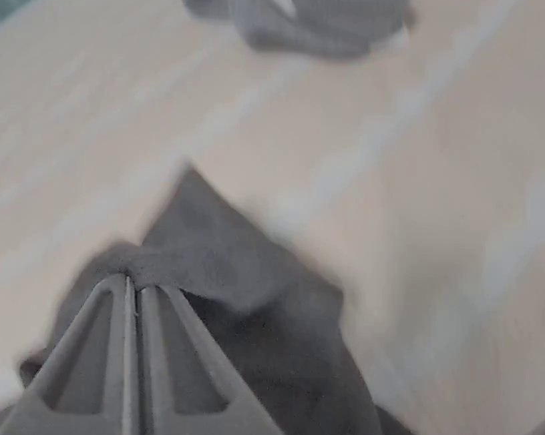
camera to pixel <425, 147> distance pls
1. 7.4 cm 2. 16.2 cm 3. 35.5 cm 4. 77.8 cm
2.
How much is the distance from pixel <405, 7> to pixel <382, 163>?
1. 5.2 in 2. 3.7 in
2.
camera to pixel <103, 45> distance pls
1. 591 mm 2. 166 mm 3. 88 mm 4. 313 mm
4.
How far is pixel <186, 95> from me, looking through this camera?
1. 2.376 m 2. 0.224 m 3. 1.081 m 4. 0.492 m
2.
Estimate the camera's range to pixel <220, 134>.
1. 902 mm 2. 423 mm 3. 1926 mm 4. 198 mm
4.
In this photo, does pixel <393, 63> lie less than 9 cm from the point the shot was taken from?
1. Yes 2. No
2.
